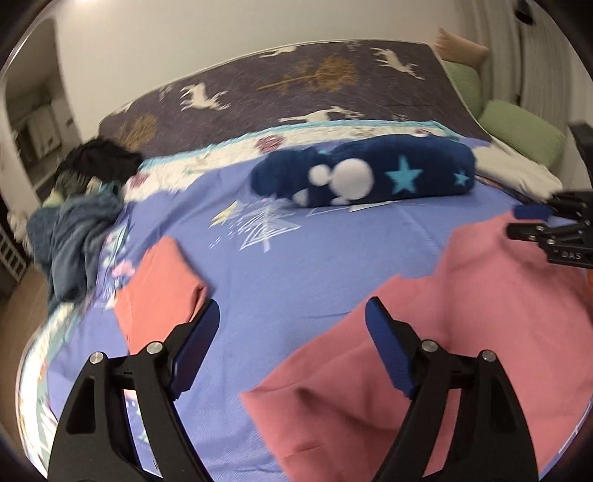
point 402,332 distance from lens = 7.9 centimeters
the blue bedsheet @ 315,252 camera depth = 25.9 centimeters
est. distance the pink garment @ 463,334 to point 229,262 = 28.7 centimeters
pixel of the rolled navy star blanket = 371,178
